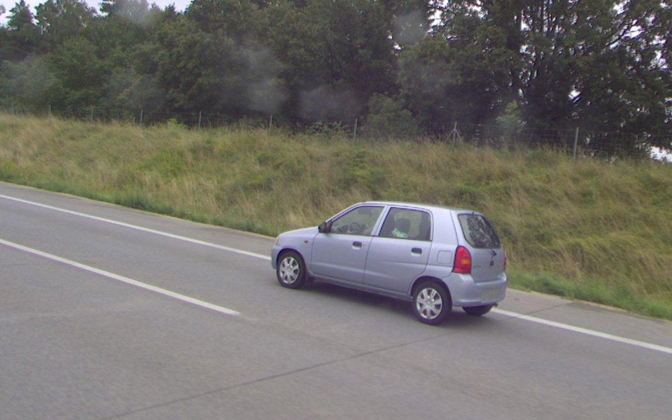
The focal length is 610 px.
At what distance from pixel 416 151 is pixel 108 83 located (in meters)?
38.0

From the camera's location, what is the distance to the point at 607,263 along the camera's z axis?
15030mm

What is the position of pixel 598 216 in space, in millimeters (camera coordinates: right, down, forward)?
(7626, 192, 16787)

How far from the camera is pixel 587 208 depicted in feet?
56.0

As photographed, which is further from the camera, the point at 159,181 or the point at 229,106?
the point at 229,106

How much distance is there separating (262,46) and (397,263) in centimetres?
3601

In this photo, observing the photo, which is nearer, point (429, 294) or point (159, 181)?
point (429, 294)

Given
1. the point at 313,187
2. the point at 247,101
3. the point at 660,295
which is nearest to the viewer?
the point at 660,295

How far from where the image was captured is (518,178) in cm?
1922

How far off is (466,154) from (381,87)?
25629 mm

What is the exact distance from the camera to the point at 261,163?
2587cm

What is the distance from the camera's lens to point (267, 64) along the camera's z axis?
1763 inches

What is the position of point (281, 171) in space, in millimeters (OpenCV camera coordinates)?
(-2081, -1470, 24445)

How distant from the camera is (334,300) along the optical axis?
834cm

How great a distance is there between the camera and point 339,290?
833 centimetres

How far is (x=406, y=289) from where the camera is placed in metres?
7.62

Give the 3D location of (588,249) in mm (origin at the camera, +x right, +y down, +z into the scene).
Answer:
(6722, 1016, 15408)

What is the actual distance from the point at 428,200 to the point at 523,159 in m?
3.73

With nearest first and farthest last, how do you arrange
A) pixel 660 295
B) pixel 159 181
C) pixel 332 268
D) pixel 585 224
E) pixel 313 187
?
1. pixel 332 268
2. pixel 660 295
3. pixel 585 224
4. pixel 313 187
5. pixel 159 181

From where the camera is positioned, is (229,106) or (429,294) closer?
(429,294)

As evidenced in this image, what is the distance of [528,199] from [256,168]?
11.6 metres

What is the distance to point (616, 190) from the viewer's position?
57.0 feet

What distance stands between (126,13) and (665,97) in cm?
4877
